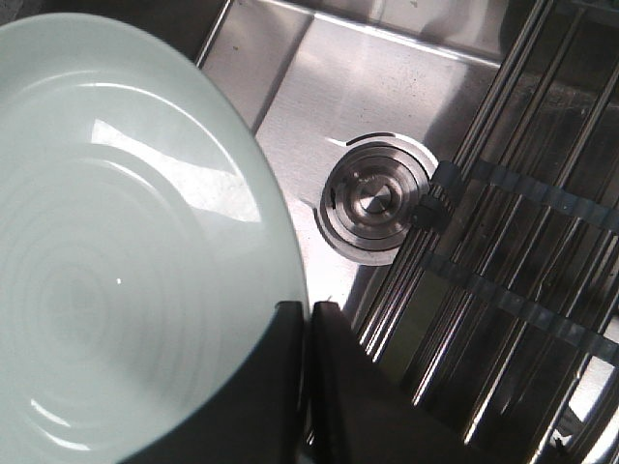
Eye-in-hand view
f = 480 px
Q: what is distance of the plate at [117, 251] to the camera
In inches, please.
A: 6.2
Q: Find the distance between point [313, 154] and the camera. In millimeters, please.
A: 533
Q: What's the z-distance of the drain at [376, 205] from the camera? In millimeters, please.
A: 495
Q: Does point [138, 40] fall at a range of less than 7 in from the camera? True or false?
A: true
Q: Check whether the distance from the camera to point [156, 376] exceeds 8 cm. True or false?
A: true
